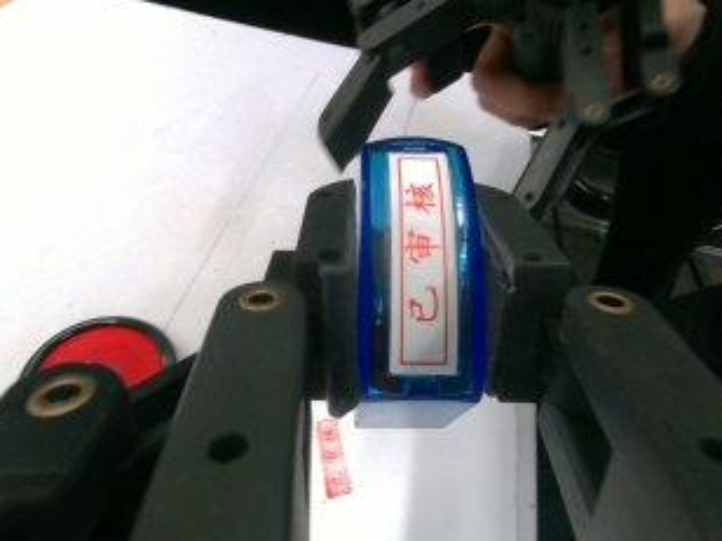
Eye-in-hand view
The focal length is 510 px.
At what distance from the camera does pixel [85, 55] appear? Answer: Maybe 43.8 cm.
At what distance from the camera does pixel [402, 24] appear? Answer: Looks like 19.2 cm.
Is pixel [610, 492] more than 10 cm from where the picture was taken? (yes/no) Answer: no
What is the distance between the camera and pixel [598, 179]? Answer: Close to 79.5 cm.
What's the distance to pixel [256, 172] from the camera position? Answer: Around 36.3 cm.
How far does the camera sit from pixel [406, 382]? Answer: About 9.4 cm from the camera.
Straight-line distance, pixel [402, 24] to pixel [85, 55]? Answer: About 36.3 cm, straight-line.
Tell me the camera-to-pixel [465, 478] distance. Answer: Roughly 23.5 cm.
